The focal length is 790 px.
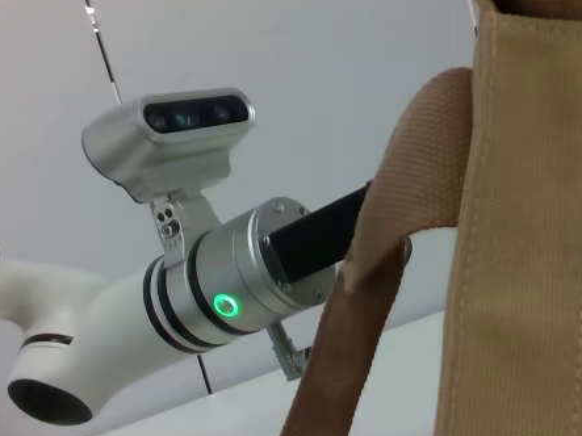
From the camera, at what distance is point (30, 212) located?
0.790 metres

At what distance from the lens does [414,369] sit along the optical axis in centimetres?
76.8

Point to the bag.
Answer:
[543,319]

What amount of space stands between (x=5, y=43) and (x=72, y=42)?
5.9 centimetres

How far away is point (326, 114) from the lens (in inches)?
34.37

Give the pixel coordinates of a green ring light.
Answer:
[227, 306]

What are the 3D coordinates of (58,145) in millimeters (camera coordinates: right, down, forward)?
(-224, -70, 792)

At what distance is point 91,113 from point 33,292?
1.231 ft

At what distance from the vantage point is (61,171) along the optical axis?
2.608 feet

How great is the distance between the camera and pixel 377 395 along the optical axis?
72.2 cm

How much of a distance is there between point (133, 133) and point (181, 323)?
8.9 cm

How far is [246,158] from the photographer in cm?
85.1

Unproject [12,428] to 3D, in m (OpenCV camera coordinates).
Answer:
(-0.274, 0.209, 0.804)

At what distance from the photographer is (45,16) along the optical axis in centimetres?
77.8

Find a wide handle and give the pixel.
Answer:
(346, 360)

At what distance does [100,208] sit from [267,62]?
0.229 m

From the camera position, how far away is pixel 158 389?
2.780 ft
